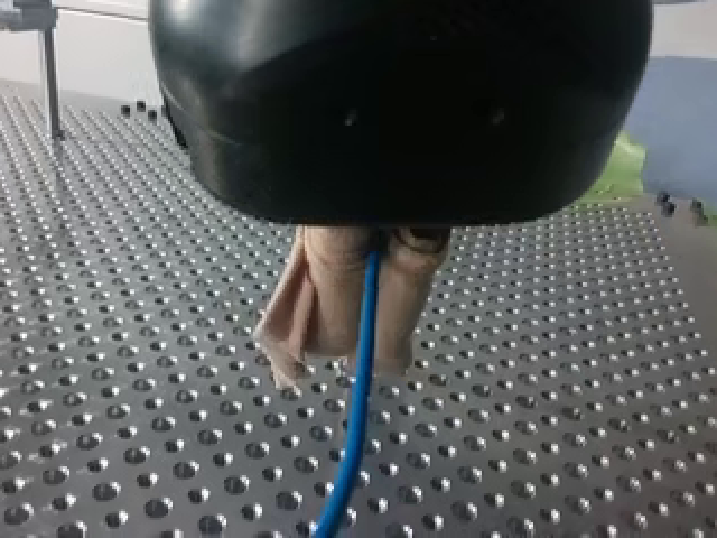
A straight line from the perforated table at 10,337 to the point at 648,265 would be 0.427 m long.
The segment joining the point at 43,119 and the point at 688,290 has a length of 0.572 m.
The distance between the lens and the point at 43,119 is 0.642 m.
The point at 635,135 sits 0.853 m from the camera.
Measured from the camera, the point at 648,265 is 0.513 m away.
The range from the camera to the perforated table at 10,337 is 0.315 m.
The point at 464,234 appears at a camera distance of 0.519 m.
